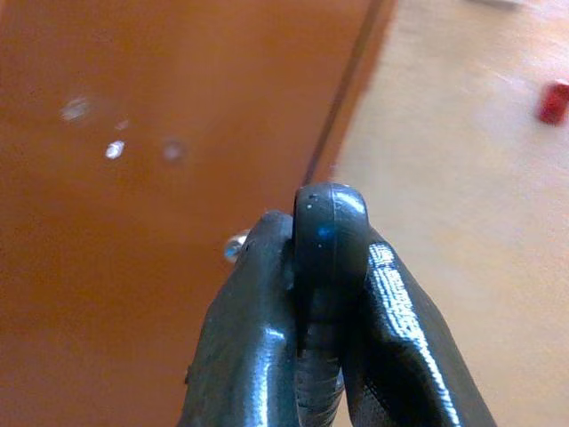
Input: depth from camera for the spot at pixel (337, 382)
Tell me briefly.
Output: Relative to the camera, the spot at pixel (337, 382) sits at a depth of 3.2 in.
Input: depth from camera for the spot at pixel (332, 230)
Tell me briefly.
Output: Relative to the camera, the spot at pixel (332, 230) sits at a depth of 2.6 in.
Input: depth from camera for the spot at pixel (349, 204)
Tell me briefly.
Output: Relative to the camera, the spot at pixel (349, 204) sits at a depth of 2.8 in.
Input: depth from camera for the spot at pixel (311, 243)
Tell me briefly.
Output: Relative to the camera, the spot at pixel (311, 243) sits at a depth of 2.6 in.
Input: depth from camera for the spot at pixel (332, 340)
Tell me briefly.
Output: Relative to the camera, the spot at pixel (332, 340) sits at a depth of 2.8 in.
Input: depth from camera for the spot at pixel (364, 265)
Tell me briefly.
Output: Relative to the camera, the spot at pixel (364, 265) sits at a depth of 2.6 in.
